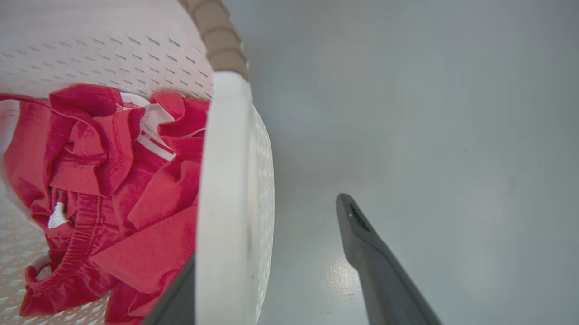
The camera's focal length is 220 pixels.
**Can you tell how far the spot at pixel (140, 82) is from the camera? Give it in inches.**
Maybe 6.2 in.

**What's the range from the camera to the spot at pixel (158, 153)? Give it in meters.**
I'd say 0.182 m.

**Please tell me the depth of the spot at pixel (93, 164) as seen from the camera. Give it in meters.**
Roughly 0.171 m from the viewpoint.

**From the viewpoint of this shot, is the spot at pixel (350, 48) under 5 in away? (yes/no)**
No.

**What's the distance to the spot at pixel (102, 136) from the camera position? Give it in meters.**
It's about 0.171 m away.

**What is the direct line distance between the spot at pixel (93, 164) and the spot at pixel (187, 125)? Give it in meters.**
~0.084 m

